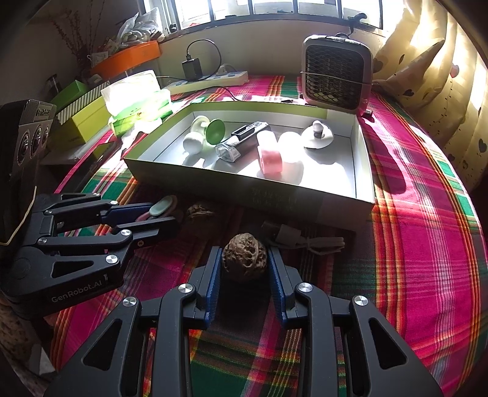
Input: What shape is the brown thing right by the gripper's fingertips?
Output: It is roundish, like a small bumpy ball.
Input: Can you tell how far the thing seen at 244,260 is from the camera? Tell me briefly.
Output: 104 millimetres from the camera.
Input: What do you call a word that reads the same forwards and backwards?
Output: A palindrome
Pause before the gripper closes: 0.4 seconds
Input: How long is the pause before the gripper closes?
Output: The pause before the gripper closes is 0.4 seconds.
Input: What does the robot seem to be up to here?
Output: Grasping a small object
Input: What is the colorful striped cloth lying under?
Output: The striped cloth is under the open tray that holds several small items.
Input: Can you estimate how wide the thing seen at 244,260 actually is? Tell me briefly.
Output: My estimate is 27 millimetres.
